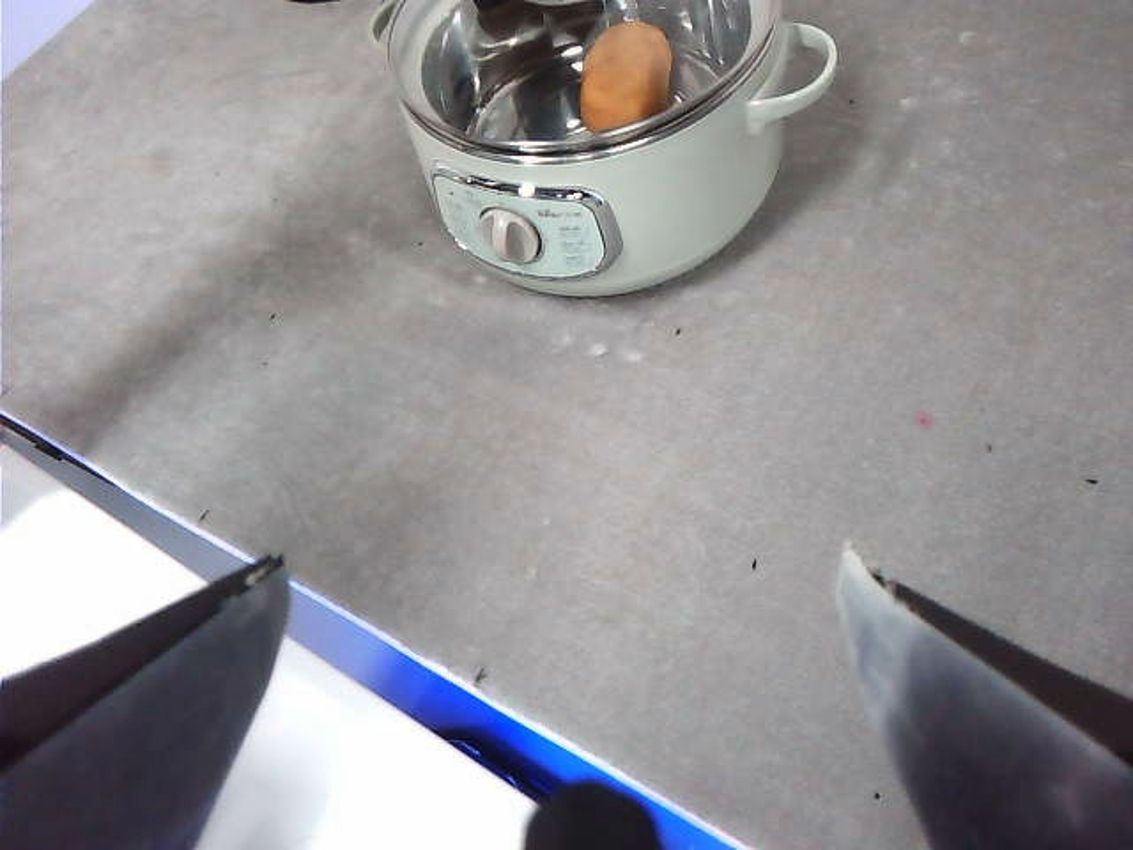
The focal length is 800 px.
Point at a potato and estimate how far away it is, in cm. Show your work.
Pixel: (627, 75)
Edge pixels: (581, 76), (670, 76)
Size in pixels = 670 − 581 = 89 px
Real size ≈ 5.8 cm
Distance from the camera = focal length × real size ÷ size in pixels = 800 × 5.8 ÷ 89 = 52.1 cm
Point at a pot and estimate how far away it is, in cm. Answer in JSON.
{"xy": [602, 195], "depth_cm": 44.5}
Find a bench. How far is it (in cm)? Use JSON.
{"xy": [709, 498], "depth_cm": 46.3}
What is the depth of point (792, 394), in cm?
48.7
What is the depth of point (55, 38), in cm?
82.7
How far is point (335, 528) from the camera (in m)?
0.494
